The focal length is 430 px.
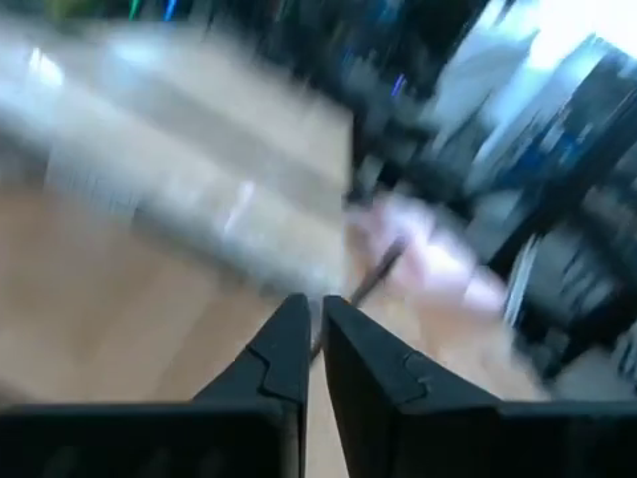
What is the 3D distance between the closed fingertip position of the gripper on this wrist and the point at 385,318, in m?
0.40

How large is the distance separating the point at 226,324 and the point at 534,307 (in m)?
0.69

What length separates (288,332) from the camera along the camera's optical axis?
0.08 m

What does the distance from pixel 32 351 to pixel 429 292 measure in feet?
1.55

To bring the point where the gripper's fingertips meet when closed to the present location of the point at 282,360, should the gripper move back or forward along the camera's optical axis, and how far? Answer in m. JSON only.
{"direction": "back", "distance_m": 0.040}

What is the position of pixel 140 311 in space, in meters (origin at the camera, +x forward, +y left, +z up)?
(0.299, 0.129, -0.052)

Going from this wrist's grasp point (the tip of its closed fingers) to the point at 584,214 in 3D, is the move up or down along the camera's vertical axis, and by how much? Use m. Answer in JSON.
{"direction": "up", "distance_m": 0.062}

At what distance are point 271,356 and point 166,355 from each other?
237 mm

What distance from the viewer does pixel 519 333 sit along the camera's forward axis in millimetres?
687

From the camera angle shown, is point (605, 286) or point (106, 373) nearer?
point (106, 373)

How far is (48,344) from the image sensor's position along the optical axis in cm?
23.8

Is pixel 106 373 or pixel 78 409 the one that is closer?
pixel 78 409

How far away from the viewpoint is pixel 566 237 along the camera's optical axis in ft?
2.59

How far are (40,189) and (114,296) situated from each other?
0.13m

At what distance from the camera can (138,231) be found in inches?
14.55

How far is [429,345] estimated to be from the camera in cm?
49.8

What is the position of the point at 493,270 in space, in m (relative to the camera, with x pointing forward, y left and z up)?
(0.791, -0.307, -0.056)

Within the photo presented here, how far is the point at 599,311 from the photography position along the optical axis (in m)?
0.83

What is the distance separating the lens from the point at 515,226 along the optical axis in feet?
2.52

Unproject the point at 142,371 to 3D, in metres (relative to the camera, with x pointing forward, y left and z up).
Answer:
(0.261, 0.111, -0.083)

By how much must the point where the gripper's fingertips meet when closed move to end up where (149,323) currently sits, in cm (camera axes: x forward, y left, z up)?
(18.5, 12.1, -4.0)

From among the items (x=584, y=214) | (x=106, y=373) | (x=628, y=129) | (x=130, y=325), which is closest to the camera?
(x=106, y=373)

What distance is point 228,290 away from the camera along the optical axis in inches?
14.83

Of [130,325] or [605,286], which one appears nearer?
[130,325]

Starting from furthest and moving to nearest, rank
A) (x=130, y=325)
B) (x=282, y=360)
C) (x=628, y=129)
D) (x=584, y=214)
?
(x=584, y=214)
(x=628, y=129)
(x=130, y=325)
(x=282, y=360)

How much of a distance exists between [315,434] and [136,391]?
127 millimetres

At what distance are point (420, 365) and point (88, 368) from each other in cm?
23.5
